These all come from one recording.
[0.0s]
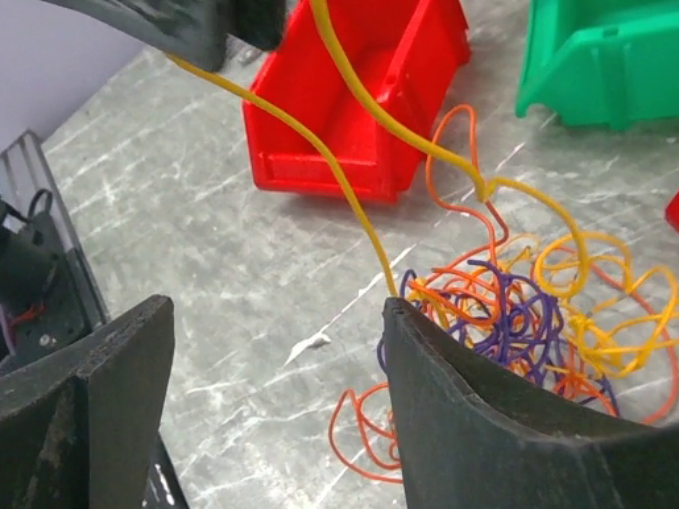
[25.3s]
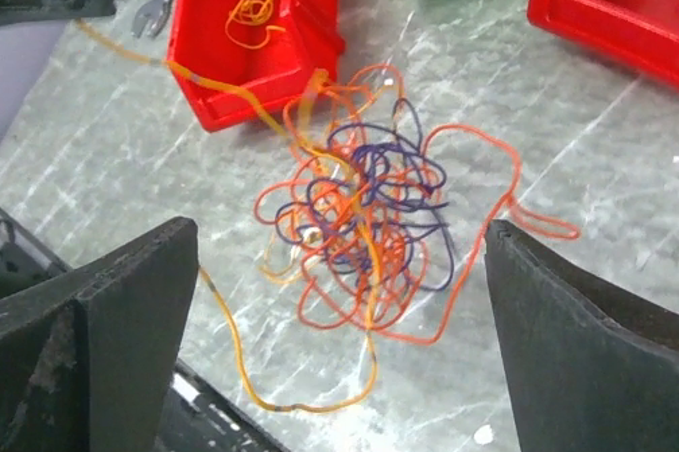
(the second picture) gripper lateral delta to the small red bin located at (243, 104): left by 9cm
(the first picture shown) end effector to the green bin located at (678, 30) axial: 17cm
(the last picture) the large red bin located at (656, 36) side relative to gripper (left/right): right
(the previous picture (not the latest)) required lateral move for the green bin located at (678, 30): right
